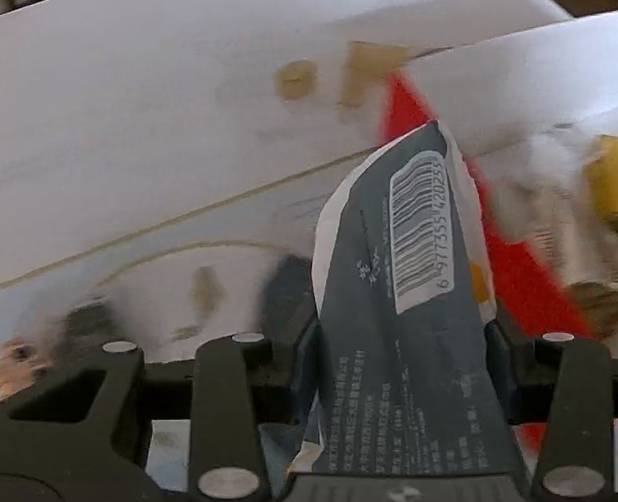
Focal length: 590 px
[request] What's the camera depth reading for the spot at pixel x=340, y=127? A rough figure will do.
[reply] 42 centimetres
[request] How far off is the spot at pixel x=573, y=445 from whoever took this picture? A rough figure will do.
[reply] 7 centimetres
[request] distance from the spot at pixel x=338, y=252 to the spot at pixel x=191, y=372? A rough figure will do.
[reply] 4 centimetres
